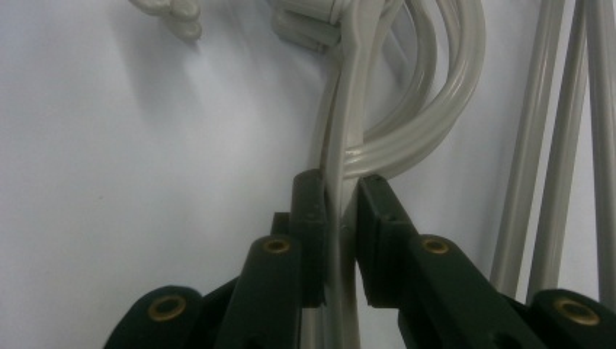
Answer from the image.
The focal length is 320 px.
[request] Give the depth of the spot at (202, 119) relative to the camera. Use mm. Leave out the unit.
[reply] 138
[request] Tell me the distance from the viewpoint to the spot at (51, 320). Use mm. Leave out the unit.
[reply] 111
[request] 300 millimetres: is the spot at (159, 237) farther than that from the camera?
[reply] No
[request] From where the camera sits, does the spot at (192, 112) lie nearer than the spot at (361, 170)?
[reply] No
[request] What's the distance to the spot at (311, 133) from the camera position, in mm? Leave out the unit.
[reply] 145
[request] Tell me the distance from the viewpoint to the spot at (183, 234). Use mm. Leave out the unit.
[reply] 125
